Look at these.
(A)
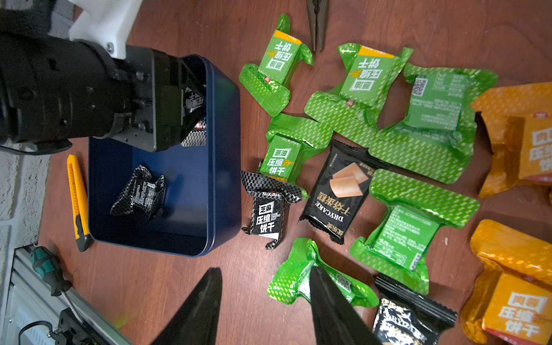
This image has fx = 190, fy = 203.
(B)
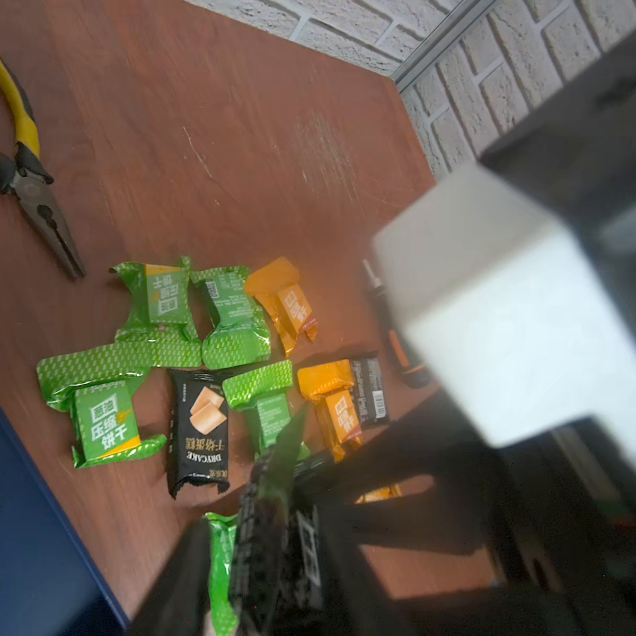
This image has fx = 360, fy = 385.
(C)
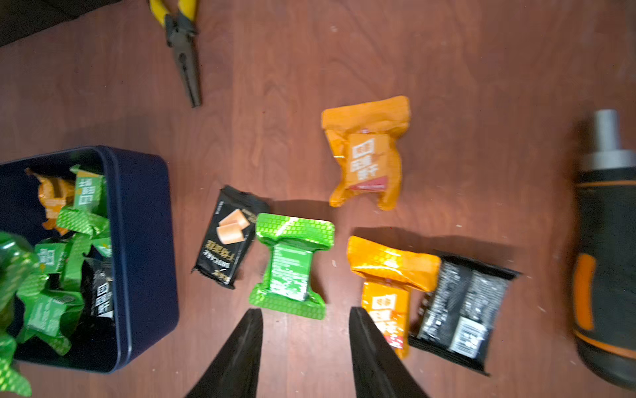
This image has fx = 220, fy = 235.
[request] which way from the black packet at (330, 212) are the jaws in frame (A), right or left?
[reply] Left.
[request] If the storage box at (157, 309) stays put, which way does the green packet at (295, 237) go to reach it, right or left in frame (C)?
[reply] Left.
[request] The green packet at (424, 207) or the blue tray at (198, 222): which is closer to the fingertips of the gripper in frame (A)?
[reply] The green packet.
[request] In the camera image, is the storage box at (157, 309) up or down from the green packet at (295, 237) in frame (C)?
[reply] Down.
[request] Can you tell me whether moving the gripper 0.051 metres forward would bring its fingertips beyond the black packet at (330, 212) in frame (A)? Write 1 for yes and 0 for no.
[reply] 0
